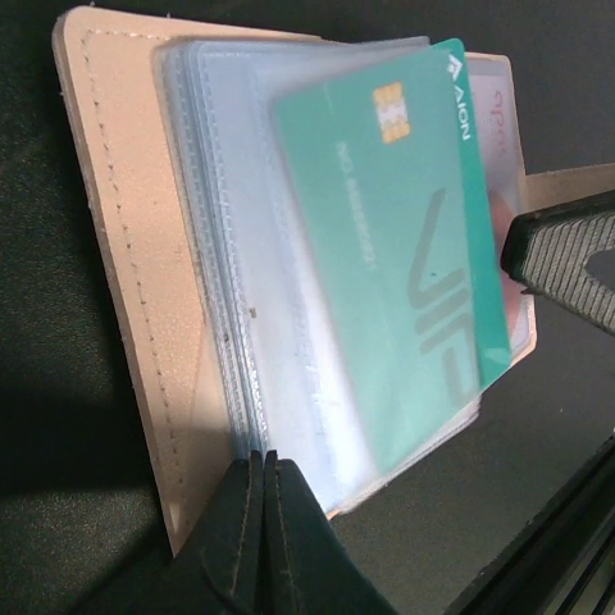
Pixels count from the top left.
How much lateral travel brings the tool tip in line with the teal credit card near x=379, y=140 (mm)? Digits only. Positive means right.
+23

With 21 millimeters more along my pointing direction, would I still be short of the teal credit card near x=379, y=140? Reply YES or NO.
YES

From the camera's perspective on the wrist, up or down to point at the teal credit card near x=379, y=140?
up

